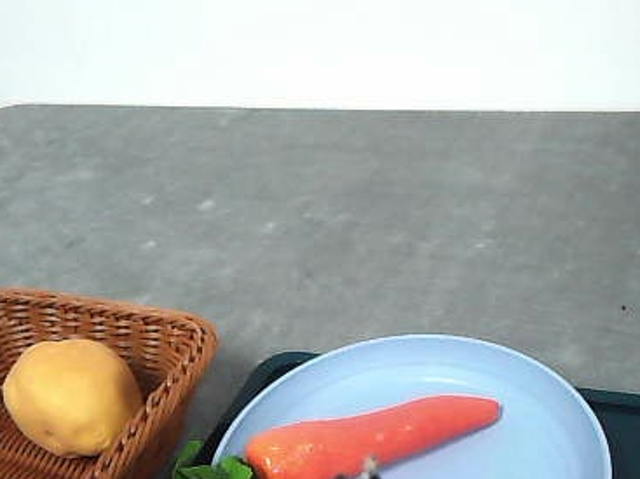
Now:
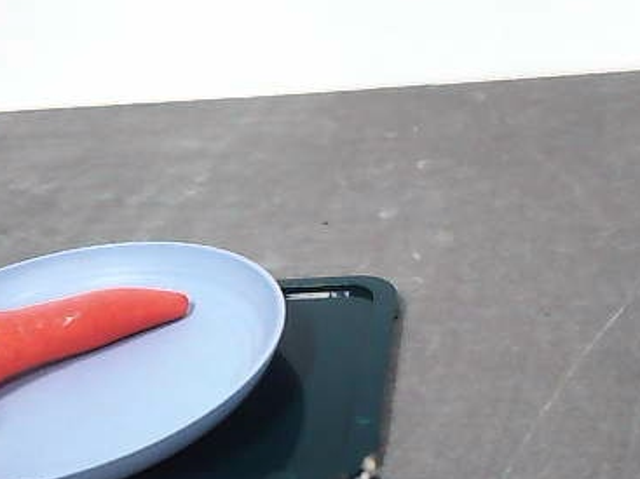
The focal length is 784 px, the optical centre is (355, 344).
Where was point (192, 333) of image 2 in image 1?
[504, 443]
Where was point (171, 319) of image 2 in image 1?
[485, 425]
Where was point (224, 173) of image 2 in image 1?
[511, 221]
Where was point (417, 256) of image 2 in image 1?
out of view
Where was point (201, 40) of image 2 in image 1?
[487, 53]
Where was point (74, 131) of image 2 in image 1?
[356, 144]
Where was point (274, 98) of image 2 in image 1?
[556, 116]
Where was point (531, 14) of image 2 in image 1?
out of view
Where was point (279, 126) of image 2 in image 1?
[564, 158]
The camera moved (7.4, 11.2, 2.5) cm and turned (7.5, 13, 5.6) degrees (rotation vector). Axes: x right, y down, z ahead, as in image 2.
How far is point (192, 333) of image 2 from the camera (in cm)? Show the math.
In image 1: (504, 443)
Lens distortion: small
With the camera's turn undone = (504, 443) rotated by (-7.5, -13, -5.6) degrees = (340, 540)
Parallax in y = 540 - 333 = 207 px
Pixels from centre = 540 - 344 = 196 px
Depth = (focal length * move down - pixels from centre * move ahead) / parallax = (784 * 11.2 - 196 * 2.5) / 207 = (8780.8 - 490) / 207 = 8290.8 / 207 = 40.1 cm
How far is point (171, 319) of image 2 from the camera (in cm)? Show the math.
In image 1: (485, 425)
Lens distortion: small
With the camera's turn undone = (485, 425) rotated by (-7.5, -13, -5.6) degrees = (319, 525)
Parallax in y = 525 - 319 = 206 px
Pixels from centre = 525 - 344 = 181 px
Depth = (focal length * move down - pixels from centre * move ahead) / parallax = (784 * 11.2 - 181 * 2.5) / 206 = (8780.8 - 452.5) / 206 = 8328.3 / 206 = 40.4 cm
